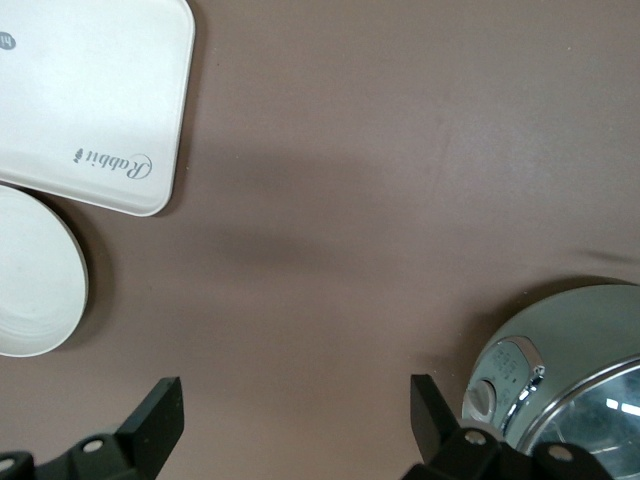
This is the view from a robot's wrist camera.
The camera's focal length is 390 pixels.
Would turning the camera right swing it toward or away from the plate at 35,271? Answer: away from
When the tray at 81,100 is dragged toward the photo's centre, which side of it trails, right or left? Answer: left
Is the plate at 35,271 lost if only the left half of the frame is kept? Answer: no
